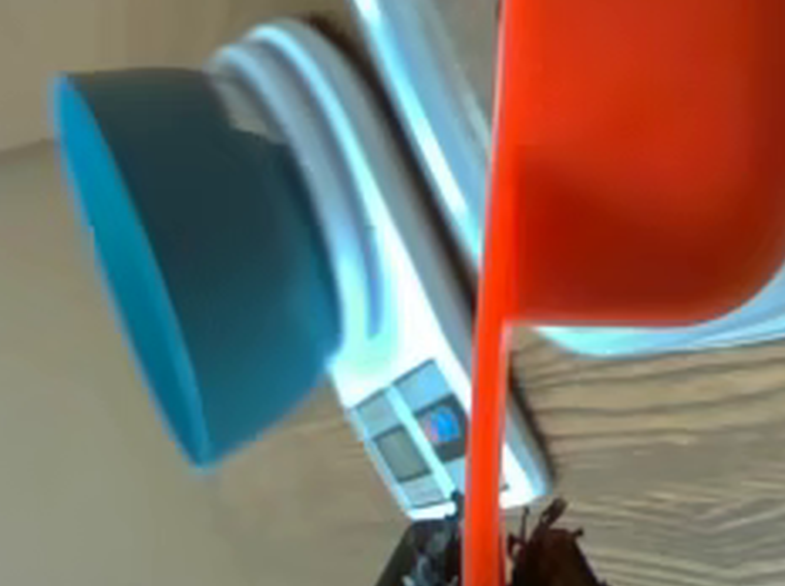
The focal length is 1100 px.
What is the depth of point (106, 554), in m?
1.117
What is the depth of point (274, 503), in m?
0.881
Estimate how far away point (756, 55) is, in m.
0.094
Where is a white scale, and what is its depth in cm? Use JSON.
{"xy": [291, 82], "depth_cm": 41.7}
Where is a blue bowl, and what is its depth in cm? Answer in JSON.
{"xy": [193, 203], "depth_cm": 37.3}
